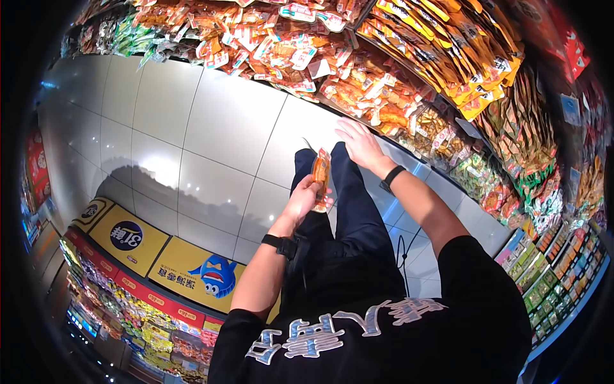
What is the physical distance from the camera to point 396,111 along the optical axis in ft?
1.802

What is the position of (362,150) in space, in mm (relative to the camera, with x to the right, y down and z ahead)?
(109, -104, 490)

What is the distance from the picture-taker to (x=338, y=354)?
0.166 metres

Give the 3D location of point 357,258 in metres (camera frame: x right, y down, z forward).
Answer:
(0.105, 0.189, 0.520)

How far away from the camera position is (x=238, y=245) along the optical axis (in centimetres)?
157.5

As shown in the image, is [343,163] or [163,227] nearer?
[343,163]

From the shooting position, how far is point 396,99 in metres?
0.493

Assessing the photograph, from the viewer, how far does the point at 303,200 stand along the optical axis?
0.418 metres

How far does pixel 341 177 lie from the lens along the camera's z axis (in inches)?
37.08

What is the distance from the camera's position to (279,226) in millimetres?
393

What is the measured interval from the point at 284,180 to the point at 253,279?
96.6 centimetres

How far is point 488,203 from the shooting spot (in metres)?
0.736

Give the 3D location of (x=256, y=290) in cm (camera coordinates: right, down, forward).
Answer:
(-11.6, 18.3, 31.5)

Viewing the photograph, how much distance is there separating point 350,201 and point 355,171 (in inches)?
12.14

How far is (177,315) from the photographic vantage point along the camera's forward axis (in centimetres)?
95.4

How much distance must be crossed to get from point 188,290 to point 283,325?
143.8cm

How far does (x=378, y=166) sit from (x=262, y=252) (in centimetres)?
33.8

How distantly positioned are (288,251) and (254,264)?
2.91 inches

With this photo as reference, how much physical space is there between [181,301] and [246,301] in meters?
1.367
